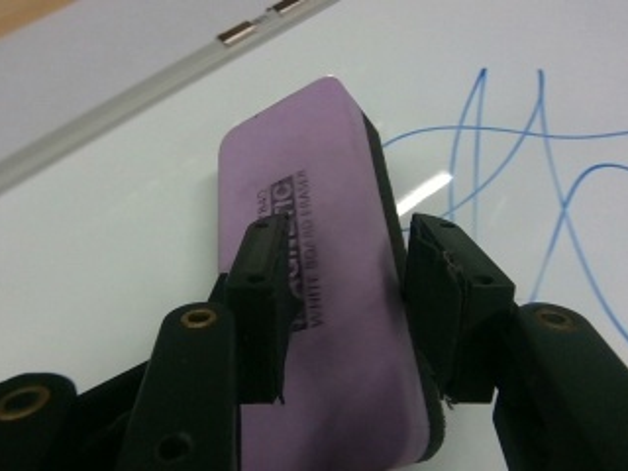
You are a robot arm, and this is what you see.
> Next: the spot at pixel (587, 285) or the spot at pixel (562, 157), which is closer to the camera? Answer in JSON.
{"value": "spot at pixel (587, 285)"}
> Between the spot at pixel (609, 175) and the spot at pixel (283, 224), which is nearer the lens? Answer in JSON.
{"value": "spot at pixel (283, 224)"}
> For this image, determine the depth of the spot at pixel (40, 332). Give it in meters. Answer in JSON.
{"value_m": 0.147}
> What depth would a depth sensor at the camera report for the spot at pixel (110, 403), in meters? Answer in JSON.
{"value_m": 0.061}
